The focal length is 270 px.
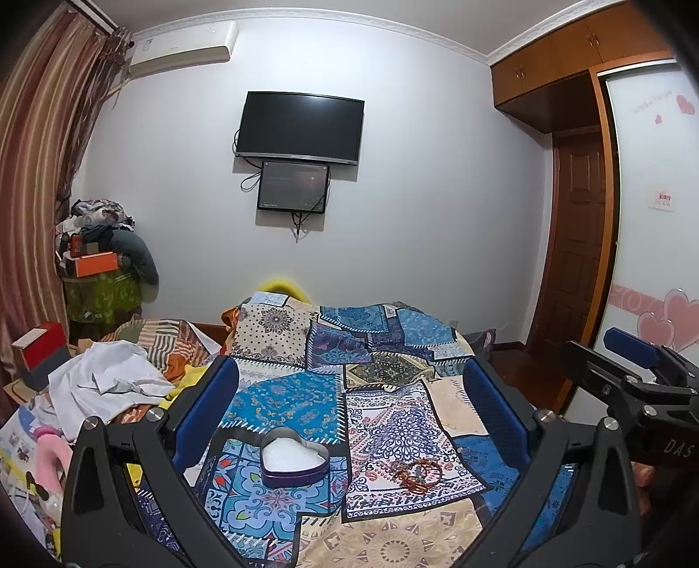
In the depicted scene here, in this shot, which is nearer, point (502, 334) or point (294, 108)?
point (294, 108)

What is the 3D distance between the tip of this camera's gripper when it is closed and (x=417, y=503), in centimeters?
24.9

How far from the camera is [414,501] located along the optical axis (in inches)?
8.89

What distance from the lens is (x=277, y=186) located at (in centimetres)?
143.7

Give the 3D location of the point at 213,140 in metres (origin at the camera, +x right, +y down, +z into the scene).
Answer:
(-0.857, -0.887, 1.355)

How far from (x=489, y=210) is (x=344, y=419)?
188.2 centimetres

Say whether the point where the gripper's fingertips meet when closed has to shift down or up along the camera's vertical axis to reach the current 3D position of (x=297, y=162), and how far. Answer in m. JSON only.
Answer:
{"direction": "up", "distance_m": 0.727}

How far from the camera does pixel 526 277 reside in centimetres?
198.4

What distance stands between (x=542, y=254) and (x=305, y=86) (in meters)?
2.288

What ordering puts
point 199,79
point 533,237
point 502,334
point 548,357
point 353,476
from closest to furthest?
point 353,476
point 199,79
point 548,357
point 533,237
point 502,334

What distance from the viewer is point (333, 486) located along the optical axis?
290mm

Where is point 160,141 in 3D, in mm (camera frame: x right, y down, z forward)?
(-1267, -930, 1268)

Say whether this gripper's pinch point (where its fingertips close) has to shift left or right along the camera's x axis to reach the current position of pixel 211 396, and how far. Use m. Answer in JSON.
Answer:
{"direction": "left", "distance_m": 0.052}

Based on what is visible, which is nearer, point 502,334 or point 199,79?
point 199,79

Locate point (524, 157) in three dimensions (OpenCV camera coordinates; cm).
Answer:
(147.3, -104.6, 174.3)

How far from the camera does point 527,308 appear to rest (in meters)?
2.072

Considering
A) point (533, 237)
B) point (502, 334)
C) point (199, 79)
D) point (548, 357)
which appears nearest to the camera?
point (199, 79)

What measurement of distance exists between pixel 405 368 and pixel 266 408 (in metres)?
0.391

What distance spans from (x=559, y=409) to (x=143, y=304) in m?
2.716

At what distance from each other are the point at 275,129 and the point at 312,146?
0.824ft

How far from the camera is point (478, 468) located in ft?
0.878

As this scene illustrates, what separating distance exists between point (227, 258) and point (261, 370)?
109.5cm

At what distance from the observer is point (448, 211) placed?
1.726m

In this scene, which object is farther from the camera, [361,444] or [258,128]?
[258,128]

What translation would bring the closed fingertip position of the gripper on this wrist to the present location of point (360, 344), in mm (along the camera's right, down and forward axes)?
(32, 174, 738)

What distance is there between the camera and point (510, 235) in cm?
186.0

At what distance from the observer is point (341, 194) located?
1583 mm
